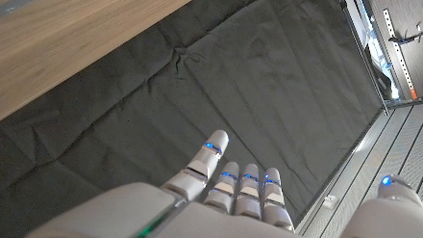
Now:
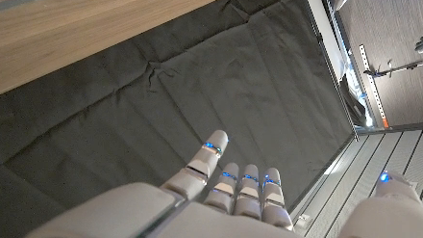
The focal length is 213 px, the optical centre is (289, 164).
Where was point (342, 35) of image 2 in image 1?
[363, 0]
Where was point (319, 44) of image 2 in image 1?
[343, 11]
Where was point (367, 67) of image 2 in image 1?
[392, 34]
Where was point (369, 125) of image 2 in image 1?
[395, 98]
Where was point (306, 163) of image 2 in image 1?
[334, 142]
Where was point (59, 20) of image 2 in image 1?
[92, 6]
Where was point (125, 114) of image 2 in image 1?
[157, 103]
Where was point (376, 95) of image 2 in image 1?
[403, 64]
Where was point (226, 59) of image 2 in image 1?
[248, 37]
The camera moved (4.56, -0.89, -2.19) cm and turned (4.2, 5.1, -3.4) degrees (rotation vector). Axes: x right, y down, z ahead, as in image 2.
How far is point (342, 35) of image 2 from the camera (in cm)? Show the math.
Same point in image 1: (363, 0)
Lens distortion: small, but non-square pixels can throw off triangulation
Estimated depth ≈ 209.1 cm
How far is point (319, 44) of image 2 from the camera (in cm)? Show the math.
Same point in image 1: (343, 11)
Lens distortion: small, but non-square pixels can throw off triangulation
Estimated depth ≈ 109.3 cm
